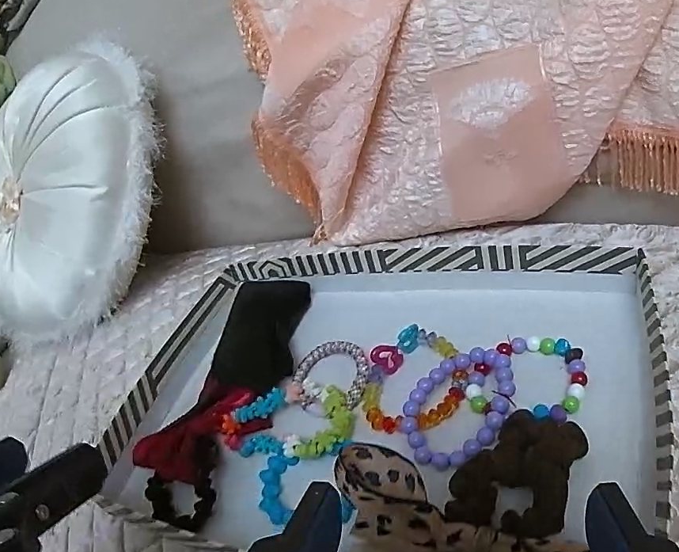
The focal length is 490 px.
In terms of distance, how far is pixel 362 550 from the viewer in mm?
201

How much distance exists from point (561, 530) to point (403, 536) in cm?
6.7

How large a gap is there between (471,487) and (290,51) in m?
0.375

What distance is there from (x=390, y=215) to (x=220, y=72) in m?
0.266

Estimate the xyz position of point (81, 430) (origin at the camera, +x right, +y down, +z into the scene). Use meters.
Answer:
(-0.239, 0.121, 0.381)

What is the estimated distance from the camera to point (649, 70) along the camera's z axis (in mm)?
277

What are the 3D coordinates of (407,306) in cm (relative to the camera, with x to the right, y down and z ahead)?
(4.8, 2.2, 34.3)

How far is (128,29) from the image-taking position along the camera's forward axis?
52.4 centimetres

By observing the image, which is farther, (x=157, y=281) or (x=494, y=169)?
(x=157, y=281)

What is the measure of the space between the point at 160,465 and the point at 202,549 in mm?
62

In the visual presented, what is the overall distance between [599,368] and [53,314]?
21.93 inches

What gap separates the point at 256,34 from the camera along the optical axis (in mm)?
456

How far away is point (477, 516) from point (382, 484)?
0.046 m

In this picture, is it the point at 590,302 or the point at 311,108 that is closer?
the point at 590,302

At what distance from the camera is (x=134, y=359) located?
0.442 metres

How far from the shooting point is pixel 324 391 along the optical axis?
0.295 meters

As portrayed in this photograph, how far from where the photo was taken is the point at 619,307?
0.273 meters

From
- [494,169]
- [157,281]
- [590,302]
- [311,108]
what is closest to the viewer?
[590,302]

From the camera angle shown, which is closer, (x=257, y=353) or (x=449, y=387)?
(x=449, y=387)

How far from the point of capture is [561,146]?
12.93 inches

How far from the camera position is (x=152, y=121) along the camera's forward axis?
1.697 feet

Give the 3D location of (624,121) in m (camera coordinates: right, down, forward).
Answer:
(0.200, -0.125, 0.306)

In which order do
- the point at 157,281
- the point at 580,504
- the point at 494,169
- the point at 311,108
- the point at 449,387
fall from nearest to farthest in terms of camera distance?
the point at 580,504 < the point at 449,387 < the point at 494,169 < the point at 311,108 < the point at 157,281
